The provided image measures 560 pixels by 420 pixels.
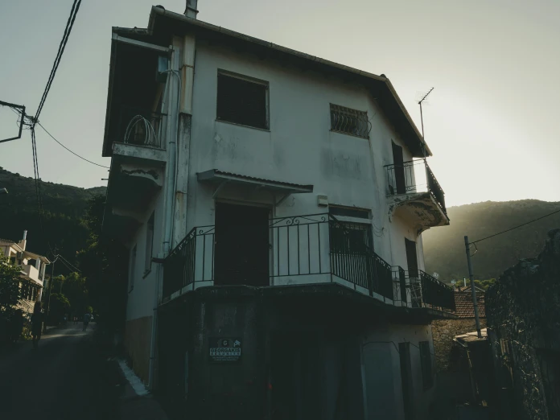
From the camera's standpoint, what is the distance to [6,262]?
68.0 feet

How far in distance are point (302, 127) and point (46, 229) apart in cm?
7410

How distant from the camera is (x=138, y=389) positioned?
832 cm

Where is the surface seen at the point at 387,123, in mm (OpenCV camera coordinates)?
(3440, -2770, 13256)

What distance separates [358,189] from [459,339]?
345 inches

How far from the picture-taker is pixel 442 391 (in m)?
14.2

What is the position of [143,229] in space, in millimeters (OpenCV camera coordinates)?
(-3830, 553, 11668)

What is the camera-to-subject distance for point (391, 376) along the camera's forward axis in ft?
32.3

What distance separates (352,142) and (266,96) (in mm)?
2610

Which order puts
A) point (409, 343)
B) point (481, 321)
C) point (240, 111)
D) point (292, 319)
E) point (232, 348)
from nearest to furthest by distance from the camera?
point (232, 348) < point (292, 319) < point (240, 111) < point (409, 343) < point (481, 321)

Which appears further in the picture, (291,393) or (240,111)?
(240,111)

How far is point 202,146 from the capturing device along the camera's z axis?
8938 mm

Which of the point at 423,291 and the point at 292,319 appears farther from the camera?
the point at 423,291

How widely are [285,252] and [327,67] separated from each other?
206 inches

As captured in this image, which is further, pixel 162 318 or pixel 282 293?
pixel 162 318

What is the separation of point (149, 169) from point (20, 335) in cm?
1993

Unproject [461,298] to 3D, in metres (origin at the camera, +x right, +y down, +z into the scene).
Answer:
(9.93, 4.82, 22.64)

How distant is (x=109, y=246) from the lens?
1837 cm

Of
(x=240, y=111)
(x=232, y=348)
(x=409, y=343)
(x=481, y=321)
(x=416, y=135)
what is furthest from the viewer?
(x=481, y=321)

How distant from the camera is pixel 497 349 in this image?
8.47m

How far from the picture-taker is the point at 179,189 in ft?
27.2

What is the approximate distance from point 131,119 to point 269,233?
3.96m

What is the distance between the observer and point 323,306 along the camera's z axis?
767 centimetres
